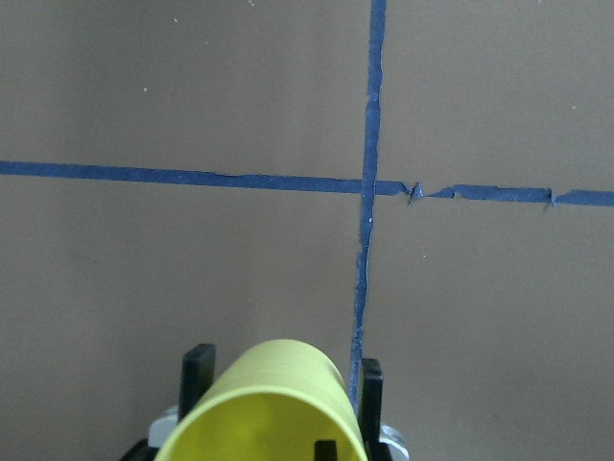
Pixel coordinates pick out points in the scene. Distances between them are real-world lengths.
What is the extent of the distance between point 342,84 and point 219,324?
0.19 m

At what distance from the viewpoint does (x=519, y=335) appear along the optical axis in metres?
0.32

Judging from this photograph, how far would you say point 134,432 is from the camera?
34.8 cm

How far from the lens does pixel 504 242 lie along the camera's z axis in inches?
12.25

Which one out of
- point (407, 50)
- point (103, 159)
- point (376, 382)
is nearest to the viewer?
point (376, 382)

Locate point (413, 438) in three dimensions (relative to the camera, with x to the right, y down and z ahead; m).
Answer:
(0.080, 0.159, 0.337)

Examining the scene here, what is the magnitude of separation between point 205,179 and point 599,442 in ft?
1.15

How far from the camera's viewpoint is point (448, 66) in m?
0.30

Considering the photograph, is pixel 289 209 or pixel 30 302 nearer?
pixel 289 209

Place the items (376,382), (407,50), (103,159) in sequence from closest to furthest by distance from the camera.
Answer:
(376,382) < (407,50) < (103,159)

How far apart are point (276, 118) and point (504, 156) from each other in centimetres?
15.8

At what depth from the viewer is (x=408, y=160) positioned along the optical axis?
307 mm

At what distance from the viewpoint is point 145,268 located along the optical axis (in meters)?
0.33

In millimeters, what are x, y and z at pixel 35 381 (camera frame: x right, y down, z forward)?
(-215, 120, 348)

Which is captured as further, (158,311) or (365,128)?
(158,311)

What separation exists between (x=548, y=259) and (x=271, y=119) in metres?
0.22

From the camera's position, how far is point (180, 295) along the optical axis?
33.1 cm

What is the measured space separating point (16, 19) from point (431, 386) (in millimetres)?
397

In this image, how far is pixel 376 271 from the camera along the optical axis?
0.32 metres

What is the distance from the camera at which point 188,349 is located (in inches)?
13.25

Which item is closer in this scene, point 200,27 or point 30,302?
point 200,27

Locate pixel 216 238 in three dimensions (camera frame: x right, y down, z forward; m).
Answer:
(-0.067, 0.007, 0.323)

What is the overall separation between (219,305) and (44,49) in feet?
0.72
